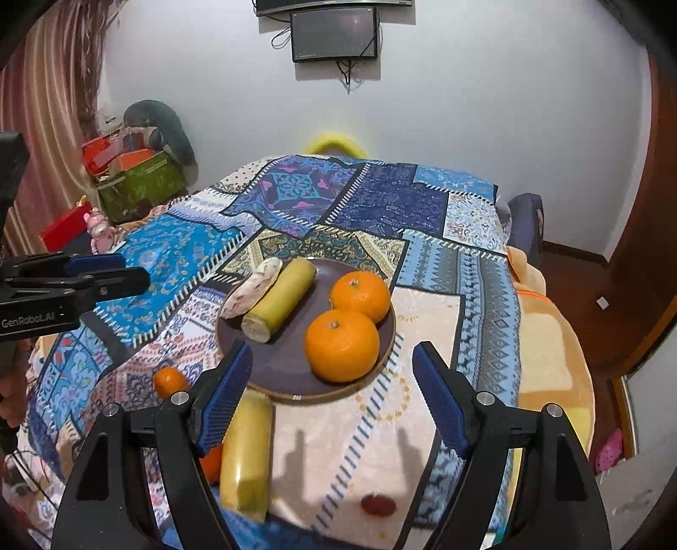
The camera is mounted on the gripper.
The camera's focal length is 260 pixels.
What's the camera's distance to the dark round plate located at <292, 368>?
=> around 24.4 cm
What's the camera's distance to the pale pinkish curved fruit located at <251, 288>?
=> around 26.0 cm
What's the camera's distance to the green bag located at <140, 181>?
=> around 109.1 cm
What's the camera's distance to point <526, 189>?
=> around 111.2 cm
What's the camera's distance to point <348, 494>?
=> around 15.7 cm
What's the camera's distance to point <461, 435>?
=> around 6.0 cm
